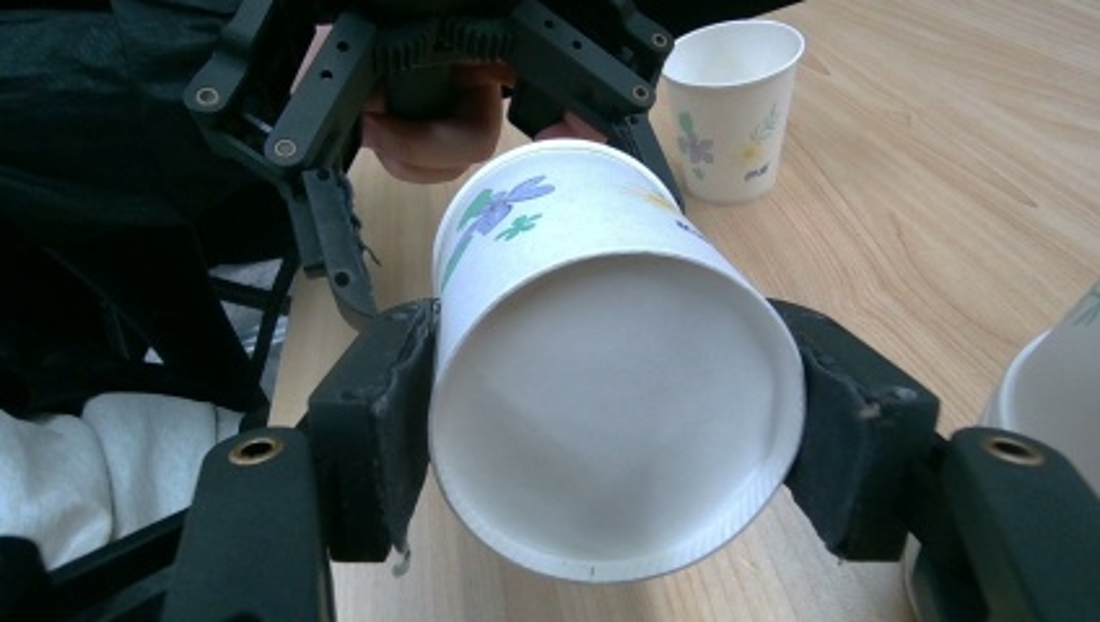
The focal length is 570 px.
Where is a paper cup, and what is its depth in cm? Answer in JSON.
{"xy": [621, 403], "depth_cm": 8.0}
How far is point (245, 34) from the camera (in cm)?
13.6
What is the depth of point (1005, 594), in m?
0.051
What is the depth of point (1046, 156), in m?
0.299
